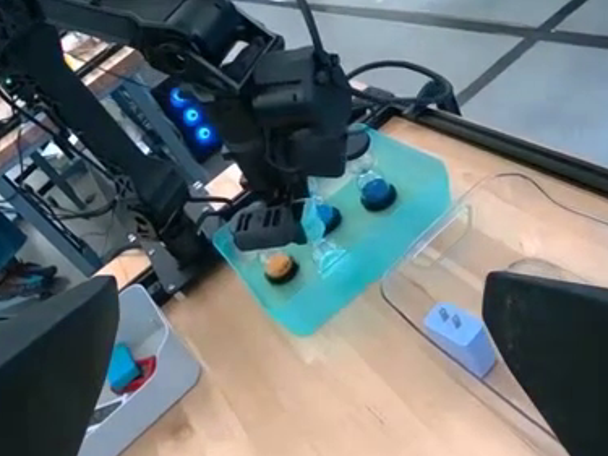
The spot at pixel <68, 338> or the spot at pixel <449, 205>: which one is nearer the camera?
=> spot at pixel <68, 338>
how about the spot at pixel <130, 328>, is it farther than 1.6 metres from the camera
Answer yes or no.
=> No
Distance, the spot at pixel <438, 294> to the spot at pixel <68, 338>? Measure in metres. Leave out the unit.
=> 0.508
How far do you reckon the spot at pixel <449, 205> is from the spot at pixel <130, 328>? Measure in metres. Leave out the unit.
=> 0.427
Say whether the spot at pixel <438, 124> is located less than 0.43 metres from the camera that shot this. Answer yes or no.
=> No
